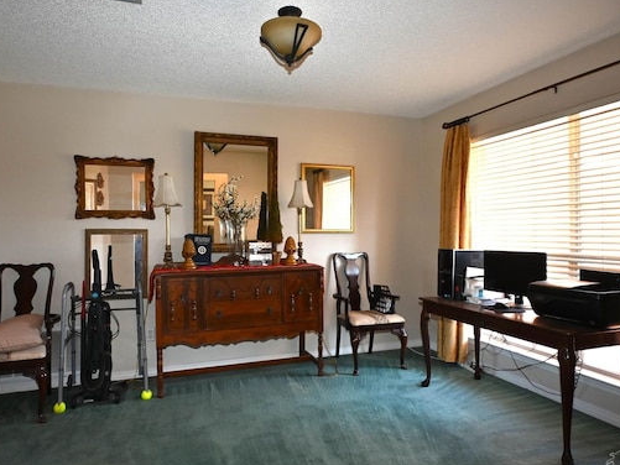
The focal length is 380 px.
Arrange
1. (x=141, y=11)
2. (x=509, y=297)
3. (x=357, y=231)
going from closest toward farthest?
(x=141, y=11) < (x=509, y=297) < (x=357, y=231)

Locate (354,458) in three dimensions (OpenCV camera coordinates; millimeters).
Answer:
(247, 1292, 2218)

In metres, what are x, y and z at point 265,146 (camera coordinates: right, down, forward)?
(-0.45, -0.86, 3.73)

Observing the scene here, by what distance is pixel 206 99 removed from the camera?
3535 mm

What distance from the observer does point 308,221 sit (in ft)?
12.9

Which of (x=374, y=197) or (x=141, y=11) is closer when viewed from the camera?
(x=141, y=11)

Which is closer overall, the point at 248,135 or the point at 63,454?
the point at 63,454

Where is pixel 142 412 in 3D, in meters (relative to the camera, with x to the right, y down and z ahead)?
(-1.22, 1.31, 2.68)

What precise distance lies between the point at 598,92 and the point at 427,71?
1.14 metres

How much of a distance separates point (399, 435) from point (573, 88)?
8.93 ft

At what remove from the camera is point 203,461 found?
6.99ft

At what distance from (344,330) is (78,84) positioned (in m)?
3.44

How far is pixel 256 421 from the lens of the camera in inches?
102

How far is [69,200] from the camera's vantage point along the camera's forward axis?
3132 mm

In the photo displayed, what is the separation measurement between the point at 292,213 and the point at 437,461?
240 centimetres

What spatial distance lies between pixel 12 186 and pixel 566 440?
425cm

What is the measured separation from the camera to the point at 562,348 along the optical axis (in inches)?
88.2

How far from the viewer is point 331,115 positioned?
4.02m

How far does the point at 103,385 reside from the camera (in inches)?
109

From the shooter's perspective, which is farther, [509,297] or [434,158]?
[434,158]

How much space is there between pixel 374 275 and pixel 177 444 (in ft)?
8.51

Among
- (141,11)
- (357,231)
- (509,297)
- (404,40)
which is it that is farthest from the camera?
(357,231)

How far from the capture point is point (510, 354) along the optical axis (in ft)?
11.2
